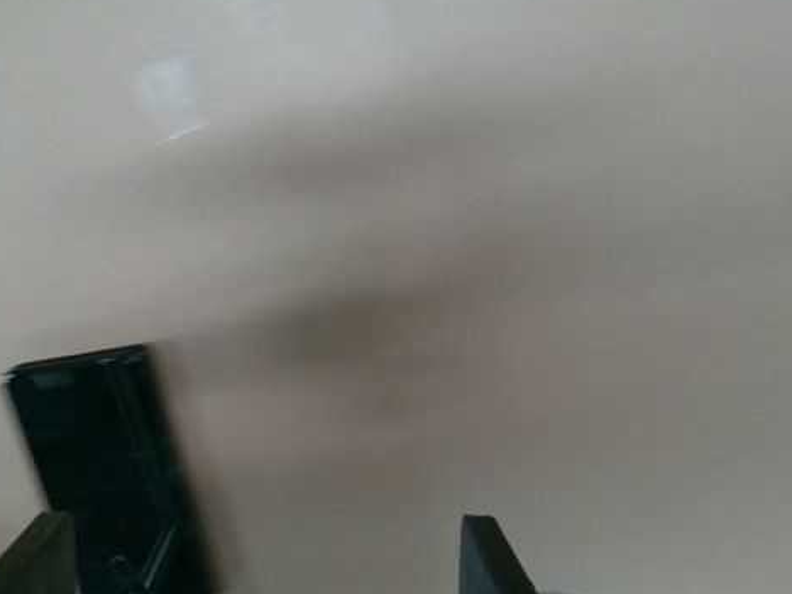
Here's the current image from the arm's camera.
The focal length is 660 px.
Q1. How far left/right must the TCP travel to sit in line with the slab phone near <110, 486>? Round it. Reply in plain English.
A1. Close to 9 centimeters left.

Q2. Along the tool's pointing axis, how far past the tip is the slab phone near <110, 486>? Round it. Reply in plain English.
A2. The slab phone near <110, 486> is 15 centimeters ahead.

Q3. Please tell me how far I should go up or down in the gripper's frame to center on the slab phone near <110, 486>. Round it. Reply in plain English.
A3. Move the gripper 5 centimeters down.

